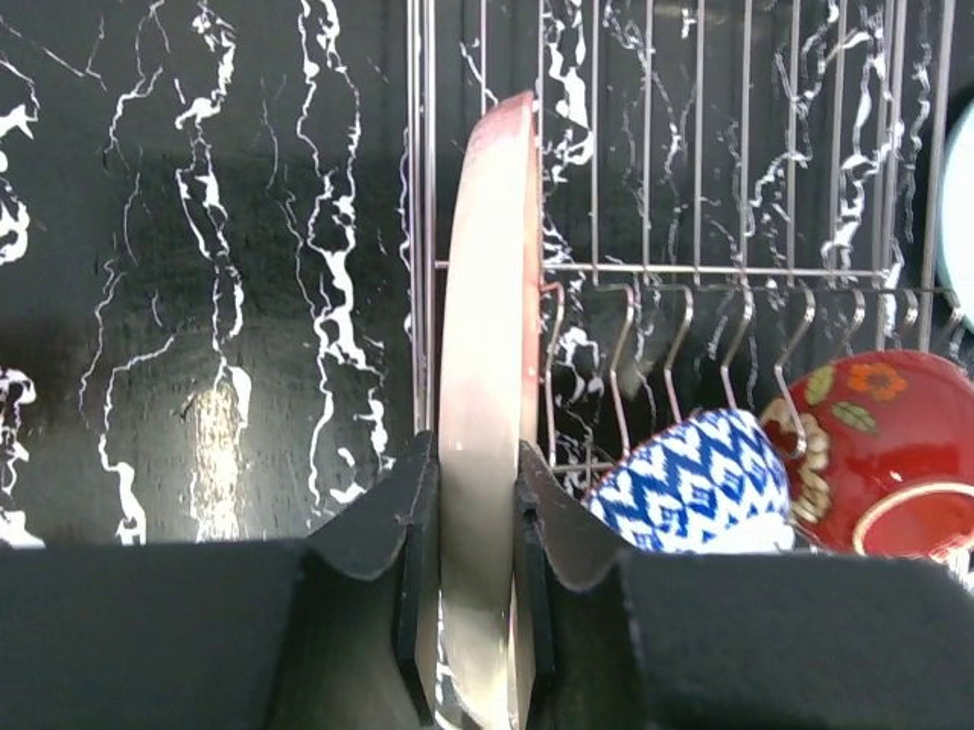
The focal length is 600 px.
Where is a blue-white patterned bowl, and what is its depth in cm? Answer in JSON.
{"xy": [702, 487], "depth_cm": 24.3}
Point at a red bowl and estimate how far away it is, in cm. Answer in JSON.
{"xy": [880, 478], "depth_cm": 26.6}
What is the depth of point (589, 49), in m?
0.329
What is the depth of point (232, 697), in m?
0.031
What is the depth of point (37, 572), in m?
0.033
